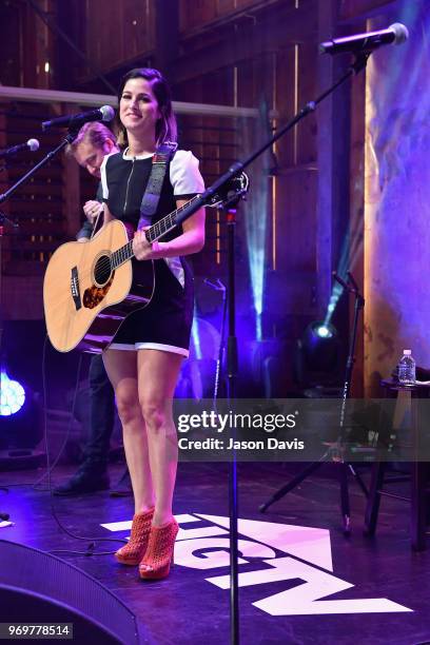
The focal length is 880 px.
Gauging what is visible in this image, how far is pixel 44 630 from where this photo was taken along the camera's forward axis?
1.67 m

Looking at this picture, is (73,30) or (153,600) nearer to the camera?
(153,600)

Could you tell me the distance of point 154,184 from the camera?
3137 mm

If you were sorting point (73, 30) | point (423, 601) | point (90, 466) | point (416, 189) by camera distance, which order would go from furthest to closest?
point (73, 30)
point (416, 189)
point (90, 466)
point (423, 601)

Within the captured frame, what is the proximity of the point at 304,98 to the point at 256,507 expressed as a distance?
3.76 meters

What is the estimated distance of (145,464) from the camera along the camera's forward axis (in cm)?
340

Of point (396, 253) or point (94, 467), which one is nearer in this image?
point (94, 467)

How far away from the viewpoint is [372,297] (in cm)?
610

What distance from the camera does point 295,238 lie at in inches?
283

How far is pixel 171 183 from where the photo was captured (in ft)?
10.4

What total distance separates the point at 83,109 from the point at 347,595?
6.44m

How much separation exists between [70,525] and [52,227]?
5036 mm

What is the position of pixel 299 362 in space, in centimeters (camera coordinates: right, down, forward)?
(57, 26, 586)

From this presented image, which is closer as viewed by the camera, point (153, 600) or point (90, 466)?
point (153, 600)

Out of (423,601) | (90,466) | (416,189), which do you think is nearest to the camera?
(423,601)

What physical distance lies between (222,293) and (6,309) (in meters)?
1.67

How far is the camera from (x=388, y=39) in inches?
92.8

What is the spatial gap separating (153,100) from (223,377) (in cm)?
338

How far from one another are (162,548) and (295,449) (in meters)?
2.64

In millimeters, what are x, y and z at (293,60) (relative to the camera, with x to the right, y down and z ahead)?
(640, -2134, 7164)

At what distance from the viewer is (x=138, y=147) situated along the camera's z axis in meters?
3.26

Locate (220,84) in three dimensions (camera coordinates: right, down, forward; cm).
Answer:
(5, -218, 805)

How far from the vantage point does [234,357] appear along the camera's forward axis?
7.90 ft
